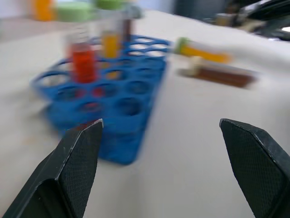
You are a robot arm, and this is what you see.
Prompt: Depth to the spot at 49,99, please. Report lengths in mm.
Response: Roughly 174 mm

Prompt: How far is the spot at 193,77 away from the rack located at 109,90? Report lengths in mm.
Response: Roughly 182 mm

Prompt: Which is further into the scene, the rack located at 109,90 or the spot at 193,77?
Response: The spot at 193,77

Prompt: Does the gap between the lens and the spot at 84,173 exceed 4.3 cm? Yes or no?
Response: Yes

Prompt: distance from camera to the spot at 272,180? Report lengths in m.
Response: Roughly 0.060 m

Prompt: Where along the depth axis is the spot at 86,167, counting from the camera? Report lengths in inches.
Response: Roughly 3.0 in

